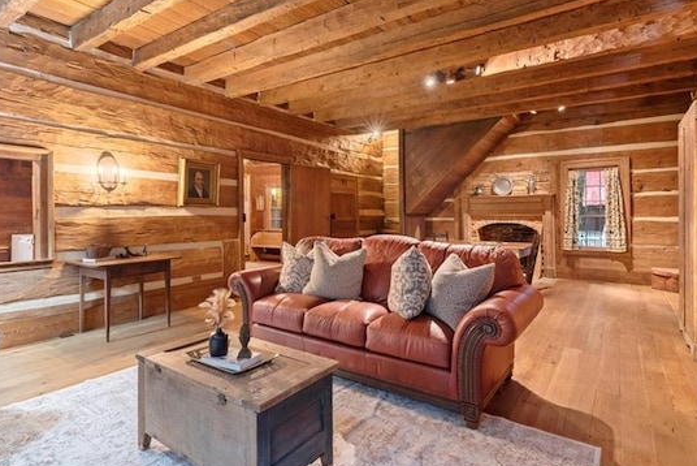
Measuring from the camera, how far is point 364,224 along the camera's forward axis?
7966mm

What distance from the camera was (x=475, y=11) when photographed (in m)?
3.04

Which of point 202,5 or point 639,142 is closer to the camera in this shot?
point 202,5

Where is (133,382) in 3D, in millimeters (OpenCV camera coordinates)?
(-1497, 1031, 2750)

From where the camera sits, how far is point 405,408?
242cm

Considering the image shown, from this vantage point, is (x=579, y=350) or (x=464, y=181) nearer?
(x=579, y=350)

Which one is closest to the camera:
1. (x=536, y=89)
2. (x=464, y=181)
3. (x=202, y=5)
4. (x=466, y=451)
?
(x=466, y=451)

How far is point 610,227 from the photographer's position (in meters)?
6.41

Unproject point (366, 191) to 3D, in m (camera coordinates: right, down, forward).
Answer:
(0.36, -0.85, 7.89)

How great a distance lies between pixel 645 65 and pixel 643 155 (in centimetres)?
281

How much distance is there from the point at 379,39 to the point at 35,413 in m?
3.77

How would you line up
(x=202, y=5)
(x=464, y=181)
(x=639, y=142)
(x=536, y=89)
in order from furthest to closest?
(x=464, y=181) > (x=639, y=142) > (x=536, y=89) > (x=202, y=5)

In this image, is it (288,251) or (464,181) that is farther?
(464,181)

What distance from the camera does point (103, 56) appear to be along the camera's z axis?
12.6 feet

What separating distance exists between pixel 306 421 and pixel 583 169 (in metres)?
6.77

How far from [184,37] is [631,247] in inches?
277

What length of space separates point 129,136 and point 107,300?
173 centimetres

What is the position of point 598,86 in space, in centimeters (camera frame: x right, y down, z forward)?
(306, -180, 468)

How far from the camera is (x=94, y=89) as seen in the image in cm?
381

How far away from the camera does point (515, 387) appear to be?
108 inches

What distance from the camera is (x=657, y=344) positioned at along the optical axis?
11.6 ft

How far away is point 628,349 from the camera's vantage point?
343cm

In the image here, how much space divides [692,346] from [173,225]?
5.19 meters
